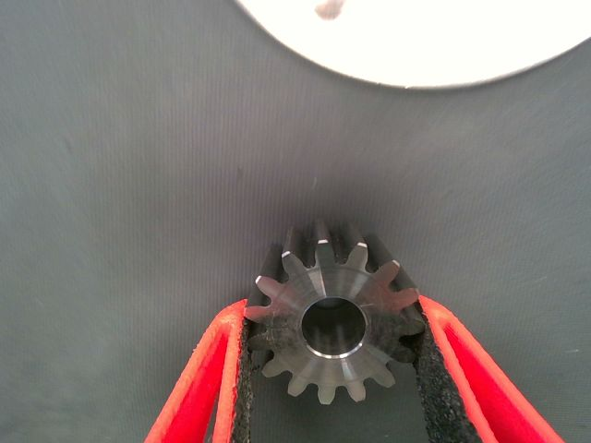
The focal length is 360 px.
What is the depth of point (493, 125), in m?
0.100
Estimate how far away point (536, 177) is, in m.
0.102
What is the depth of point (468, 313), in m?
0.112
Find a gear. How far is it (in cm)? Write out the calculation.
Location: (333, 320)
Edges: (296, 395), (375, 238)
Span in the image = √((375 - 296)² + (395 - 238)²) = 176 px
Real span ≈ 4.4 cm
Distance = focal length × real span / span in the image = 360 × 4.4 / 176 = 9.0 cm
